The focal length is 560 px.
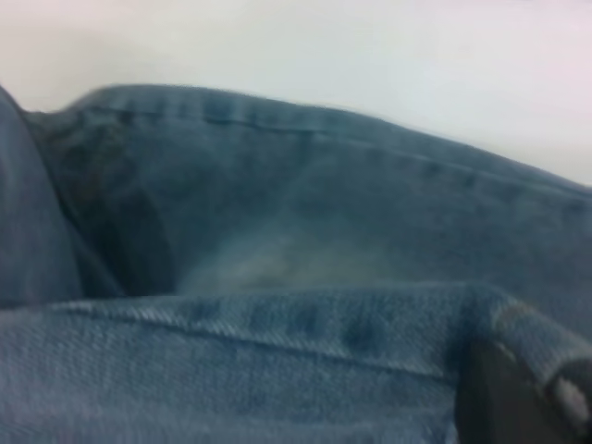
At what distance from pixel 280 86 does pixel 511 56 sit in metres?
0.145

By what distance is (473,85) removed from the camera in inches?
12.17

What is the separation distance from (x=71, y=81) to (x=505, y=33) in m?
0.366

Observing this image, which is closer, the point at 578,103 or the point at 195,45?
the point at 578,103

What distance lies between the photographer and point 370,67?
346 mm

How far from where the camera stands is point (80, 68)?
0.502m

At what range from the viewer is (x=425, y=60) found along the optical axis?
0.329 meters

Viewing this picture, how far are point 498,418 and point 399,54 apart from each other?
0.283 m

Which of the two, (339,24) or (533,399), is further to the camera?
(339,24)

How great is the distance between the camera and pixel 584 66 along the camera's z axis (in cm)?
28.4

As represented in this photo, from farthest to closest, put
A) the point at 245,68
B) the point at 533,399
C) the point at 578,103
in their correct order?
the point at 245,68, the point at 578,103, the point at 533,399

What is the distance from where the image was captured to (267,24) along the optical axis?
0.403m

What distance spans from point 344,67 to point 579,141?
0.147m

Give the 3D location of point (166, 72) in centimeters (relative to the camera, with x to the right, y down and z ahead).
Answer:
(-9.7, -12.1, 44.2)

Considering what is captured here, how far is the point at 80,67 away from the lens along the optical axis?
0.503 meters

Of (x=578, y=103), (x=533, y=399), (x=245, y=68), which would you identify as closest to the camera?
(x=533, y=399)

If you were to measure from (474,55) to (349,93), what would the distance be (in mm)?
75

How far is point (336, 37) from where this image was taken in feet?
1.207

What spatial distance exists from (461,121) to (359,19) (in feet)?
0.350

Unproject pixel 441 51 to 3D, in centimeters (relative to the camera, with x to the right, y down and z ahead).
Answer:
(8.6, -10.1, 32.6)

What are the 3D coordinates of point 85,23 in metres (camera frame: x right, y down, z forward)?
(-0.189, -0.187, 0.522)

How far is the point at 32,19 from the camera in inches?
22.50

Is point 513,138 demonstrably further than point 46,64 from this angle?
No
